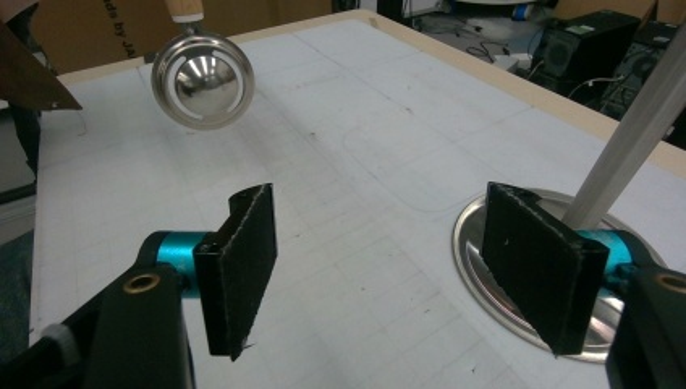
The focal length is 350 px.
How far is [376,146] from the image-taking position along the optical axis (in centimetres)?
36.0

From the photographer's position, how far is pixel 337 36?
0.597m

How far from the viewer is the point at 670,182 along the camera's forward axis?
0.311 meters

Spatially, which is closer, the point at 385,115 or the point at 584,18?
the point at 385,115

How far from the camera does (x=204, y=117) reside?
0.268 m

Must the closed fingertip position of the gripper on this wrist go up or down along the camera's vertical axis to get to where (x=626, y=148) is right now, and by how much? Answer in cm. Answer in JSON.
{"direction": "up", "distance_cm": 3.0}

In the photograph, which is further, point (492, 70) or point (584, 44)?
point (584, 44)

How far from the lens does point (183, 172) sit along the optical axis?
338 millimetres

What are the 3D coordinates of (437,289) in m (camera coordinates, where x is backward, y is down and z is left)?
(-0.238, 0.065, -0.065)

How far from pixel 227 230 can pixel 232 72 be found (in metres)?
0.214

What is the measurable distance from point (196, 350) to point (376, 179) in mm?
196

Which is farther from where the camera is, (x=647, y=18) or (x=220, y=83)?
(x=647, y=18)

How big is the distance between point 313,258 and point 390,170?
120 millimetres

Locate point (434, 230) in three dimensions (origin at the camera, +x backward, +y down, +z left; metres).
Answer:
(-0.276, 0.029, -0.072)

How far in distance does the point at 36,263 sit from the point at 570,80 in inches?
74.76

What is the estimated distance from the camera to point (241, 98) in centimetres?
27.2

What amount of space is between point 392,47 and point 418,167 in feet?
0.980

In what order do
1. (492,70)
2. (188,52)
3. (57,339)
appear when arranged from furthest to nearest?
(492,70), (188,52), (57,339)

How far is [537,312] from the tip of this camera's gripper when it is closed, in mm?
53

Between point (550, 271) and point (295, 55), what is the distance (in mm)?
532

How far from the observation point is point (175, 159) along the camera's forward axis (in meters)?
0.353

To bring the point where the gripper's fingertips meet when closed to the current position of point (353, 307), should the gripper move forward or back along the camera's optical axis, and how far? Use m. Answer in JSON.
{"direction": "forward", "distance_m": 0.118}

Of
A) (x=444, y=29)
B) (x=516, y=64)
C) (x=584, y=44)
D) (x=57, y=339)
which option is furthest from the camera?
(x=444, y=29)

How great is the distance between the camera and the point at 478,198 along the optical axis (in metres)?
0.298

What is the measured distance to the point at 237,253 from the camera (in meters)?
0.073

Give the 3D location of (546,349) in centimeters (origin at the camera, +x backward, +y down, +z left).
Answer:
(-20.6, 9.2, -12.0)

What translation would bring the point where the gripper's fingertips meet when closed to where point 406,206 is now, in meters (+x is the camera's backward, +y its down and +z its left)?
(-0.184, 0.004, -0.045)
